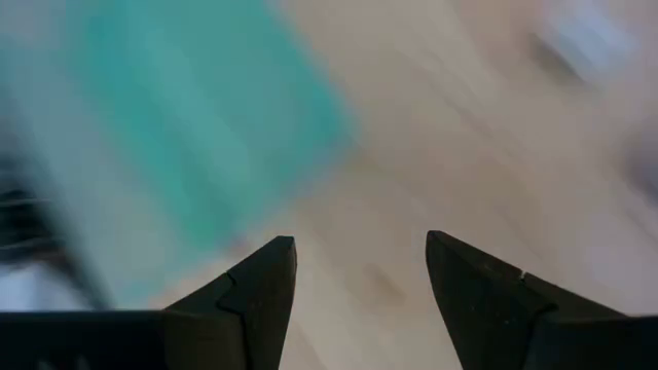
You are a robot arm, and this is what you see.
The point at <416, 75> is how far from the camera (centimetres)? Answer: 19 cm, roughly.
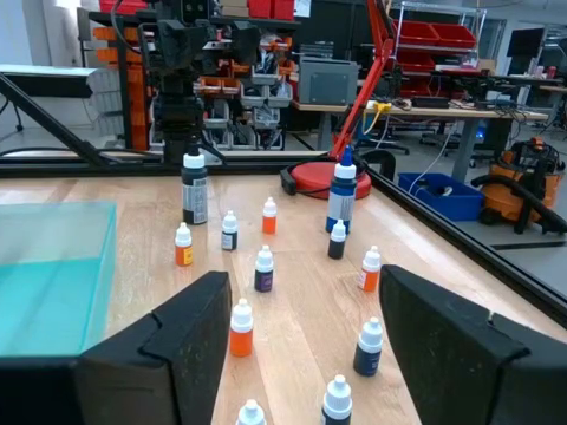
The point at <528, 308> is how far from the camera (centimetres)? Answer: 40 cm, roughly.
